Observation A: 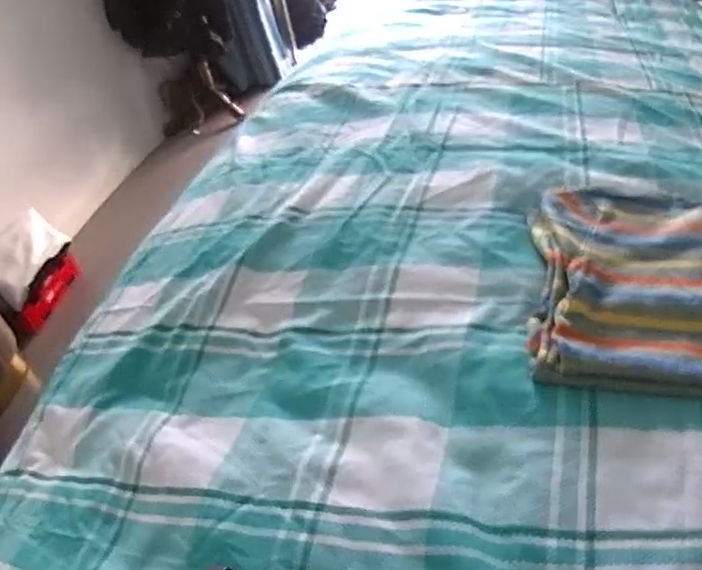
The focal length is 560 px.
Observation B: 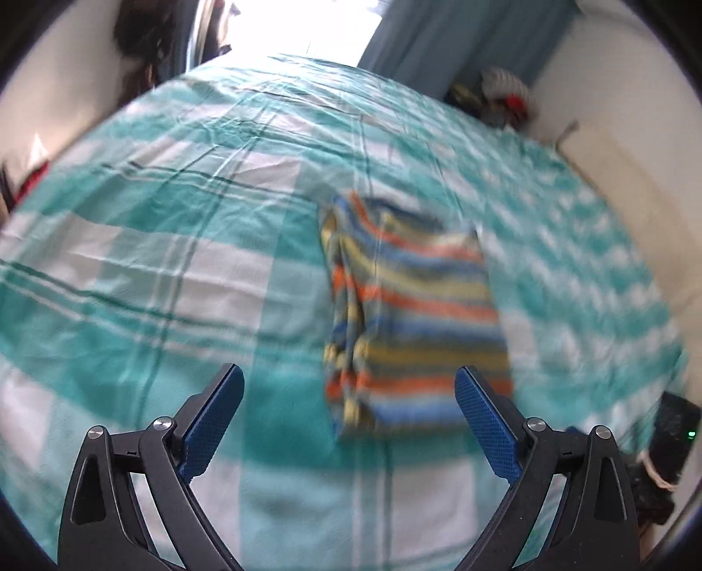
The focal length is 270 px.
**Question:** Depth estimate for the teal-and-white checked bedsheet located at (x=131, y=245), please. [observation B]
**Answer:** Estimated at 189 millimeters.

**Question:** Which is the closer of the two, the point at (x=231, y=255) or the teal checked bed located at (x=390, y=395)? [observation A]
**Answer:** The teal checked bed located at (x=390, y=395), it seems.

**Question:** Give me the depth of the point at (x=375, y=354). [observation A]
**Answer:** Roughly 450 millimeters from the viewpoint.

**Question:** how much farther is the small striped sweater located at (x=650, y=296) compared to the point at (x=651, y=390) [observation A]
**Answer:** The small striped sweater located at (x=650, y=296) sits 69 millimeters further back.

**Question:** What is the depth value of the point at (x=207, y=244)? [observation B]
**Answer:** Roughly 218 millimeters from the viewpoint.

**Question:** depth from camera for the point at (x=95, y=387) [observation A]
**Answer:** About 520 millimeters from the camera.

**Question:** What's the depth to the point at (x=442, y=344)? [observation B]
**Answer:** Approximately 244 millimeters.

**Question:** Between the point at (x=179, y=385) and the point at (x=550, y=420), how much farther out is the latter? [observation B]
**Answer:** Close to 83 millimeters.

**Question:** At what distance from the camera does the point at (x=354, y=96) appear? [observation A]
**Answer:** Looks like 904 millimeters.

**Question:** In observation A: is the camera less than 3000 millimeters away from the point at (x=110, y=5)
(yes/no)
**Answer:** Yes

